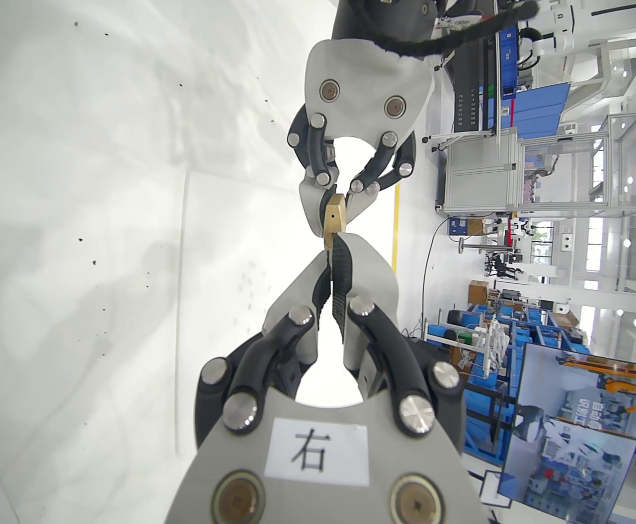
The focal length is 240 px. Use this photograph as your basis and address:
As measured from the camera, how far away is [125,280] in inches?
7.47

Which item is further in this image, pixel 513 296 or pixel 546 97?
pixel 513 296

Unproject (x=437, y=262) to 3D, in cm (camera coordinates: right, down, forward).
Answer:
(160.4, 15.2, 314.6)

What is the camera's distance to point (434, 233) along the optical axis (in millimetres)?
2973

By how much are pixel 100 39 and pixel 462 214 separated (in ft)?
11.333

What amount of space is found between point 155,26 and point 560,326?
20.653 feet

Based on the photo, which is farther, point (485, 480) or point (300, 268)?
point (485, 480)

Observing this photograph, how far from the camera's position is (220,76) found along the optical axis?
230 millimetres

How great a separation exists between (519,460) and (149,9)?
9.651ft

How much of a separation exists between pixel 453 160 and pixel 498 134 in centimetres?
63.5

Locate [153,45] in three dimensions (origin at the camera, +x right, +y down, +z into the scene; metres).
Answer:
(-0.143, -0.178, 0.186)

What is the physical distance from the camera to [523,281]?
5.562m

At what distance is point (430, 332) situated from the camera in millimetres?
2903

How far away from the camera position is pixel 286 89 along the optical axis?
0.948 feet

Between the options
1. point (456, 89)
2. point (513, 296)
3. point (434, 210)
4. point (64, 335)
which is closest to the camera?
point (64, 335)

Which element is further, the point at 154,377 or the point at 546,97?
the point at 546,97

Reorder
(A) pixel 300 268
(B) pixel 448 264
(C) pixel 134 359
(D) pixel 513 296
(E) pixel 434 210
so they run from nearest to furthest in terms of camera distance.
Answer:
1. (C) pixel 134 359
2. (A) pixel 300 268
3. (E) pixel 434 210
4. (B) pixel 448 264
5. (D) pixel 513 296

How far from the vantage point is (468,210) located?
2.798 meters

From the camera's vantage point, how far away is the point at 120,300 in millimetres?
188

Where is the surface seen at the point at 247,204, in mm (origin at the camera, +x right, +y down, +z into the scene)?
(-79, -52, 264)

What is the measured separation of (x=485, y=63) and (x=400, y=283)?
237.3cm

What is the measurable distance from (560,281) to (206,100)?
291.21 inches

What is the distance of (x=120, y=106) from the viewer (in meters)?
0.177
